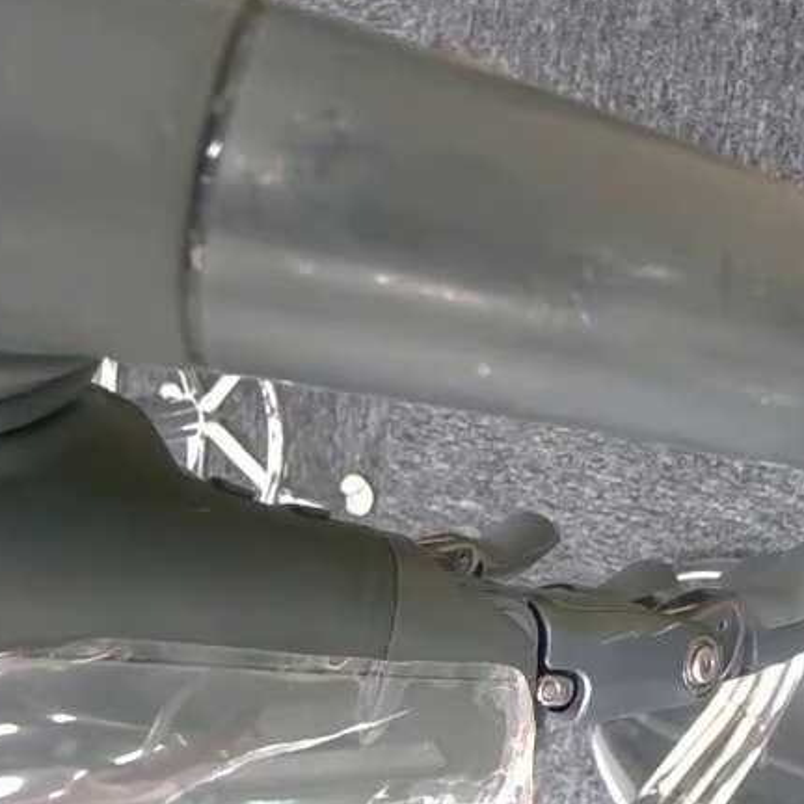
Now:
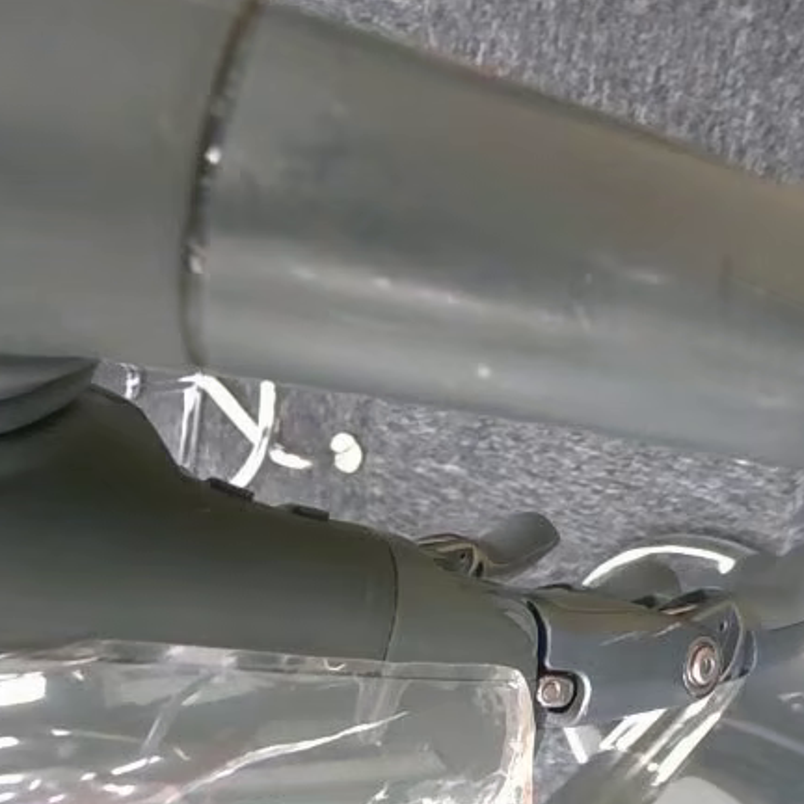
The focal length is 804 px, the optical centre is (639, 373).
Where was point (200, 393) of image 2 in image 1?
[204, 441]
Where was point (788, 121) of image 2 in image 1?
[801, 129]
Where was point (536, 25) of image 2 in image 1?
[537, 48]
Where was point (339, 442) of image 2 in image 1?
[349, 483]
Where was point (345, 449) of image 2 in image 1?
[356, 491]
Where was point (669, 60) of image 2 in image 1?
[675, 74]
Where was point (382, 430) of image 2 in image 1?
[393, 470]
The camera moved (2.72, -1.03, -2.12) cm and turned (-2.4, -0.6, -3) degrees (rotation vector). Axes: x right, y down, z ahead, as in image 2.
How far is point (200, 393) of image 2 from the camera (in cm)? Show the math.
Match in image 1: (204, 441)
Lens distortion: small
With the camera's turn undone = (204, 441) rotated by (2.4, 0.6, 3) degrees = (214, 384)
Shift in x = 214 − 200 = 14 px
Pixels from centre = 214 − 639 = -425 px
Depth = (focal length × move right − pixels from centre × move ahead) / shift = (804 × 2.72 − (-425) × (-2.12)) / 14 = (2186.88 − 901) / 14 = 1285.88 / 14 = 91.8 cm
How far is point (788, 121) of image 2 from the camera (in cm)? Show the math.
Match in image 1: (801, 129)
Lens distortion: small
With the camera's turn undone = (801, 129) rotated by (2.4, 0.6, 3) degrees = (826, 100)
Shift in x = 826 − 788 = 38 px
Pixels from centre = 826 − 639 = 187 px
Depth = (focal length × move right − pixels from centre × move ahead) / shift = (804 × 2.72 − 187 × (-2.12)) / 38 = (2186.88 − (-396.44)) / 38 = 2583.32 / 38 = 68.0 cm
